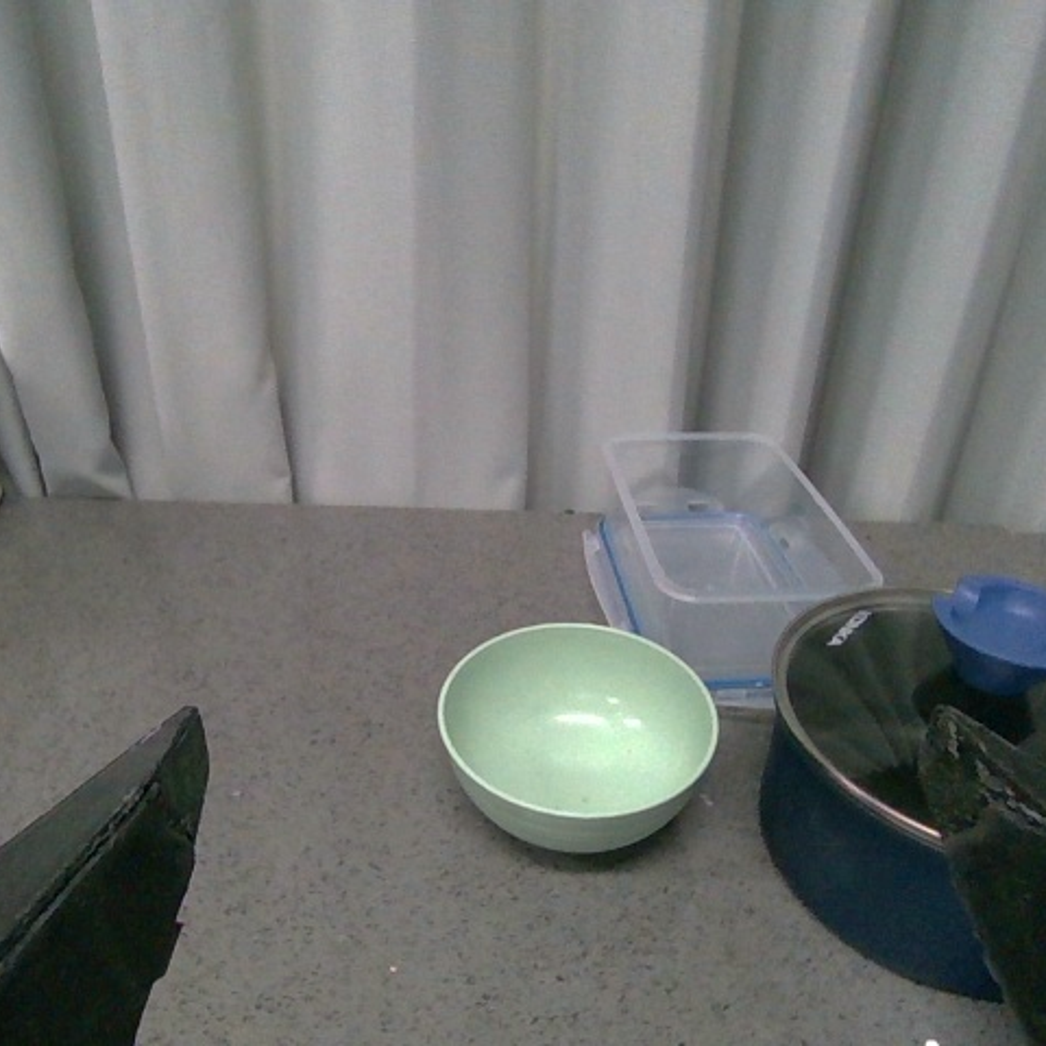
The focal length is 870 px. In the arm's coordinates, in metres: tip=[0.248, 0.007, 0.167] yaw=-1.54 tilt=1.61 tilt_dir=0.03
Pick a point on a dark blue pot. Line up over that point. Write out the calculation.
Dark blue pot: pixel (857, 848)
Spot straight below the gripper: below the image
Gap right in the image: about 0.139 m
Gap up in the image: about 0.171 m
Image right, in the arm's axes = (cos(yaw), sin(yaw)) = (cos(-1.54), sin(-1.54)) = (0.031, -1.000)
Image up, in the arm's axes = (-sin(yaw), cos(yaw)) = (1.000, 0.031)
Move = gap right * image right + gap up * image up = 0.139 * (0.031, -1.000) + 0.171 * (1.000, 0.031) = (0.175, -0.134) m
Goal = tip + move = (0.248, 0.007) + (0.175, -0.134) = (0.423, -0.127) m
Length of the move = sqrt(0.175^2 + (-0.134)^2) = 0.220 m
Lined up before moving (within 0.02 m)? 0.220 >= 0.02, so no
